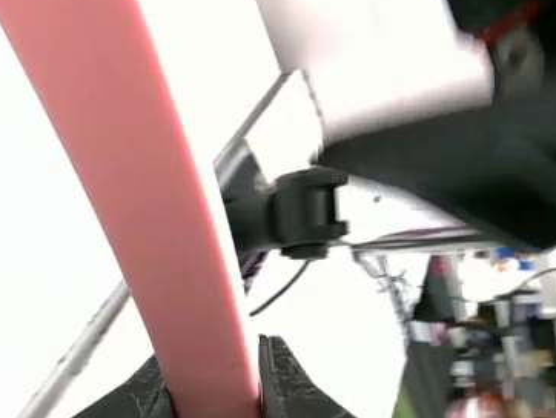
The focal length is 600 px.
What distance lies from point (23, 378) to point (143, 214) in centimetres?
38.5

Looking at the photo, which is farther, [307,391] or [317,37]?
[317,37]

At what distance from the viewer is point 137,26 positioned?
0.077 meters

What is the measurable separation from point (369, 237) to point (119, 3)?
0.517 m

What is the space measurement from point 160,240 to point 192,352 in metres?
0.022

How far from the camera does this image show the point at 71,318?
1.512 ft

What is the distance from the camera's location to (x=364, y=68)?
2.785ft

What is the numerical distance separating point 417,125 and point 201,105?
543 millimetres

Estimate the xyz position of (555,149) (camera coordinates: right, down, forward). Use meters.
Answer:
(0.060, -0.012, 0.134)

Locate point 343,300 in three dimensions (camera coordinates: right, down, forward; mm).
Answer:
(99, 140, 912)

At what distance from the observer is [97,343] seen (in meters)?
0.482

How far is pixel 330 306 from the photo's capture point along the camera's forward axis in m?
0.870

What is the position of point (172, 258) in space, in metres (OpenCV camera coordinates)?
(-0.016, 0.008, 0.091)

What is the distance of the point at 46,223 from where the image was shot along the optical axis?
0.452 metres

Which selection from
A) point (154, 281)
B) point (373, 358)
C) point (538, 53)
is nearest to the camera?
point (154, 281)

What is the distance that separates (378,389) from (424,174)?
0.953m

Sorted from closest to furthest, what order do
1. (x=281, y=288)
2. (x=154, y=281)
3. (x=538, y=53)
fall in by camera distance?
(x=154, y=281) < (x=538, y=53) < (x=281, y=288)

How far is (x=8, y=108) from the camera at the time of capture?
43.5cm

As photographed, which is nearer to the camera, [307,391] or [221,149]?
[307,391]

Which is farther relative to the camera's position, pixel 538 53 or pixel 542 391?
pixel 542 391

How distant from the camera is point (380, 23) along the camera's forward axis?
807mm

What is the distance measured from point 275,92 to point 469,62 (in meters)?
0.253

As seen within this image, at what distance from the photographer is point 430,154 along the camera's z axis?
13.3 centimetres
